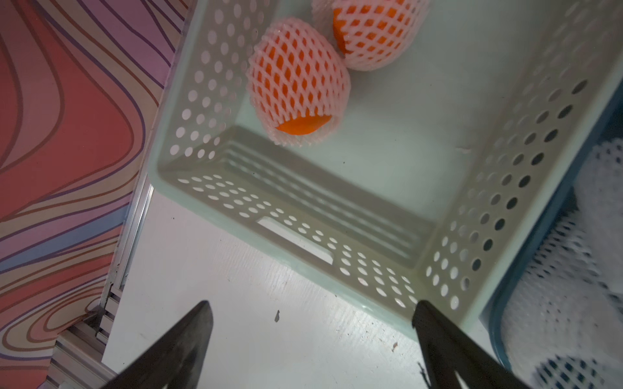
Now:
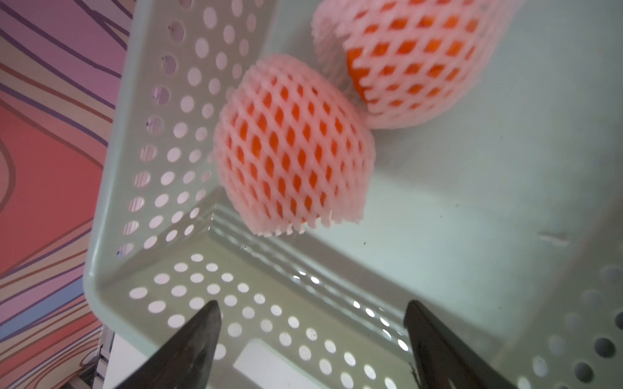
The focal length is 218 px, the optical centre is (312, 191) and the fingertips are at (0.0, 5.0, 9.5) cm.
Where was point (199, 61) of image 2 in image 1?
[235, 19]
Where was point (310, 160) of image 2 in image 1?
[312, 70]
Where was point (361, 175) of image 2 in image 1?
[341, 90]
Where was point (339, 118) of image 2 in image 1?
[328, 52]
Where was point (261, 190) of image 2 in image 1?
[281, 91]
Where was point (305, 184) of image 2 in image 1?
[309, 86]
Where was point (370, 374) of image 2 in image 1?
[347, 248]
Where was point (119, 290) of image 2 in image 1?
[171, 176]
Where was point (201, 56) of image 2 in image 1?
[236, 16]
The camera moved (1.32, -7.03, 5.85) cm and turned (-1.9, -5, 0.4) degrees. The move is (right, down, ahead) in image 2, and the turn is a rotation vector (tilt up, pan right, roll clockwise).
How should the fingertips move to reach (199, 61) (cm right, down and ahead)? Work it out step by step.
Match in image 1: (235, 19)
Lens distortion: small
Without the rotation = (235, 19) rotated by (1.9, 5, -0.4) degrees = (253, 12)
Parallax in x = 253 - 199 = 54 px
Pixels from centre = 253 - 312 = -59 px
Depth = (focal length * move right - pixels from centre * move ahead) / parallax = (218 * 1.32 - (-59) * 5.85) / 54 = (287.76 - (-345.15)) / 54 = 632.91 / 54 = 11.7 cm
Right of the camera ~ -6.1 cm
Down from the camera ~ -6.6 cm
From the fingertips = (right, down, depth) - fingertips = (-6.1, -6.6, 11.7) - (0.0, 5.0, 9.5) = (-6.1, -11.6, 2.2) cm
If I closed now, would that point be between the fingertips? no
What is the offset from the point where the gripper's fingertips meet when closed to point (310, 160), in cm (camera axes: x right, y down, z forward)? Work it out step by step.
Match in image 1: (312, 70)
Lens distortion: small, but non-square pixels can throw off triangulation
Depth by eye ~ 8.5 cm
Right of the camera = (x - centre x) * depth / focal length = (310 - 312) * 8.5 / 218 = -0.1 cm
Down from the camera = (y - centre y) * depth / focal length = (160 - 191) * 8.5 / 218 = -1.2 cm
From the fingertips = (right, down, depth) - fingertips = (-0.1, -1.2, 8.5) - (0.0, 5.0, 9.5) = (-0.1, -6.2, -1.0) cm
If I closed now, would that point be between the fingertips? no
